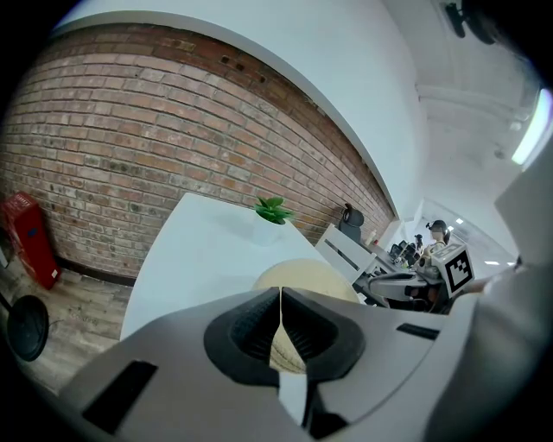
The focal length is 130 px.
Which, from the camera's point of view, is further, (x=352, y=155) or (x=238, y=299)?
(x=352, y=155)

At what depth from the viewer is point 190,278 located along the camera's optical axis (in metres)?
0.215

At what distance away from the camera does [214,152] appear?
0.511m

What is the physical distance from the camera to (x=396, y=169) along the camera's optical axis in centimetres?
105.7

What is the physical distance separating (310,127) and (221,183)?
581 millimetres

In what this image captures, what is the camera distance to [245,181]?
64.6 centimetres

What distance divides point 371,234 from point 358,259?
3.188 ft

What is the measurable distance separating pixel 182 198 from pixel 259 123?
48.4cm

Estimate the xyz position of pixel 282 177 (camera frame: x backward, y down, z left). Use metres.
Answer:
(-0.727, -0.258, -0.026)

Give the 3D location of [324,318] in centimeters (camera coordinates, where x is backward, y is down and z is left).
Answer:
(-6.0, 5.3, -2.5)

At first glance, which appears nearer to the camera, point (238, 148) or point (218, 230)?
point (218, 230)

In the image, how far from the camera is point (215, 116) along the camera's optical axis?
434 millimetres

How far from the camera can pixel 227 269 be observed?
11.20 inches

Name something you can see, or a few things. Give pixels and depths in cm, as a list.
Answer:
- plant (271,211): 39.6 cm
- box (316,274): 22.1 cm

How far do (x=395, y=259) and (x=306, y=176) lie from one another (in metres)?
1.688

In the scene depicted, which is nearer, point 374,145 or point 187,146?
point 187,146

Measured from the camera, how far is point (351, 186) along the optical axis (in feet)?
3.438

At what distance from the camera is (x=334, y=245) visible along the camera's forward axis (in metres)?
0.831
